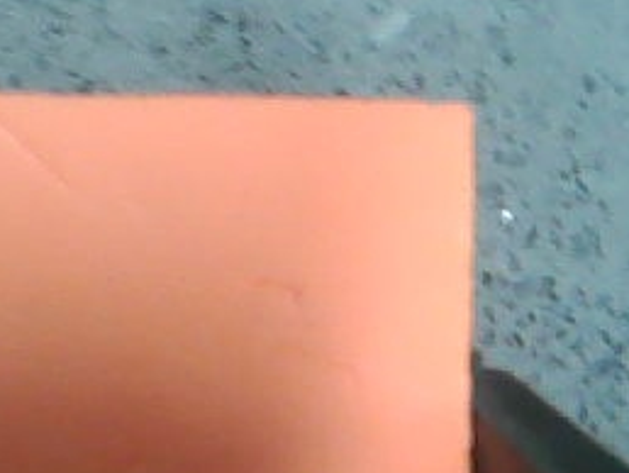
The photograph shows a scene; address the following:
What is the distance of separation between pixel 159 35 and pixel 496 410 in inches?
4.66

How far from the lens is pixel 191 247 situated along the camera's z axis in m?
0.111

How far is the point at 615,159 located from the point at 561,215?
0.51 inches

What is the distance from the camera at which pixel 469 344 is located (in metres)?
0.112

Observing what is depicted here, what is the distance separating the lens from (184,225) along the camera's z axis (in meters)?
0.111

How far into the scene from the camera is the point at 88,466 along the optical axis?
105 millimetres

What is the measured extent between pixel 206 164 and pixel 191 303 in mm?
14

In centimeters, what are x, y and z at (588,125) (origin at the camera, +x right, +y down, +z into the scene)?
(4.4, -1.8, 20.1)

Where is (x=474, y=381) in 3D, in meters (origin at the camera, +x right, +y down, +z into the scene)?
(0.014, 0.013, 0.113)

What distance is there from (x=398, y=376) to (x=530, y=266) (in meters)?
0.088

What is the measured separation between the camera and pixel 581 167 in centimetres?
19.9

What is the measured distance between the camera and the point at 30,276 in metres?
0.110

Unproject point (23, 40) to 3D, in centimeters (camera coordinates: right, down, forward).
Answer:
(-5.1, -3.5, 20.5)

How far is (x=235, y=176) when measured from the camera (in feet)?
0.370

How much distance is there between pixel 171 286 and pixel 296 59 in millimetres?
102

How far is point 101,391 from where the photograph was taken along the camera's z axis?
10.7 centimetres

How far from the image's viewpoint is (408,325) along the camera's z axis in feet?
0.362

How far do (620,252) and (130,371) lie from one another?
4.26 inches
